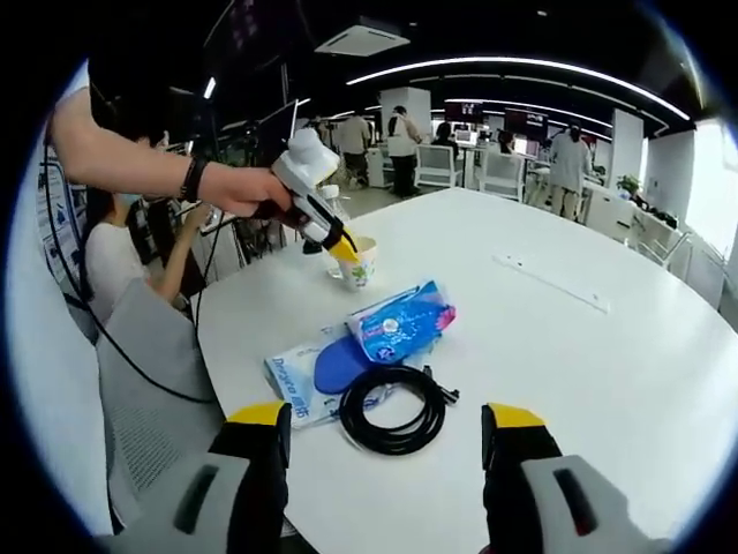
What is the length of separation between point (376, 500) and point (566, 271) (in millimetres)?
584

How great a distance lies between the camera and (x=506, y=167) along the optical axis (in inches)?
86.33

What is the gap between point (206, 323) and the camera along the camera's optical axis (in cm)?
38.8

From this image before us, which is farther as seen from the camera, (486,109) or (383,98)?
(383,98)

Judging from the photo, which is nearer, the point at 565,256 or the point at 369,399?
the point at 369,399

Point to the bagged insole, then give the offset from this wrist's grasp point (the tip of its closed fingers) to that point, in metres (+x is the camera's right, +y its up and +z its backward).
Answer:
(314,367), offset (-0.097, -0.045, -0.172)

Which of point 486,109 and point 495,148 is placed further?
point 486,109

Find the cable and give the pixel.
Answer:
(392,410)

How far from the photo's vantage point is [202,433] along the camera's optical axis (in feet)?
0.749

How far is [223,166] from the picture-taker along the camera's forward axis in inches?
9.20

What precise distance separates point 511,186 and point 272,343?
9.117 feet

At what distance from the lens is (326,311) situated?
39.9cm

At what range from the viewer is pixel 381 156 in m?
3.540

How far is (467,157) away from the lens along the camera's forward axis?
9.726ft

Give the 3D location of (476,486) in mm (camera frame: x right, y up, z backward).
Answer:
(95, -192, -167)

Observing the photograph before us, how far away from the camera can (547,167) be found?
7.813 ft

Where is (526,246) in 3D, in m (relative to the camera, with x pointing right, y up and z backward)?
(0.390, 0.117, -0.559)

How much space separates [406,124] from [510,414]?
344.5 centimetres

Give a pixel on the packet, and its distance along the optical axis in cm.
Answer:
(404,321), 32.1 cm

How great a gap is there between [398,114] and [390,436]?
137.71 inches

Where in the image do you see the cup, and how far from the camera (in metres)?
[358, 268], 0.400 metres
